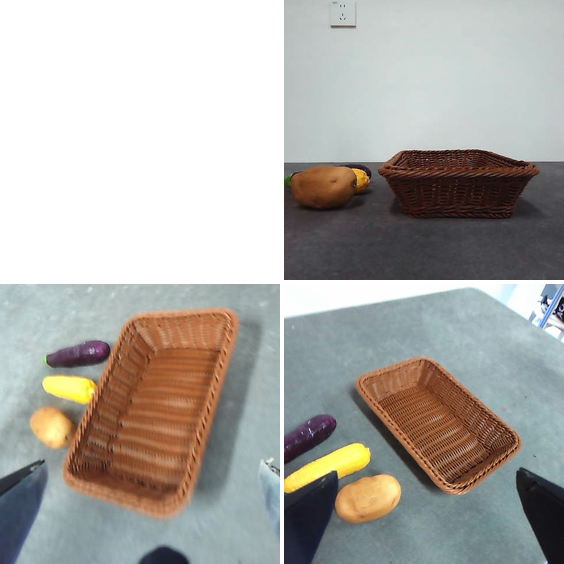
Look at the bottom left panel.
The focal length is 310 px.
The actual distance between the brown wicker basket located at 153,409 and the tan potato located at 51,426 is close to 16.5 cm.
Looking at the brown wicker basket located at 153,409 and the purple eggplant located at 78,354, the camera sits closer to the brown wicker basket.
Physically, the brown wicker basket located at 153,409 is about 27.5 cm in length.
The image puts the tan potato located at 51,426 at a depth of 48.8 cm.
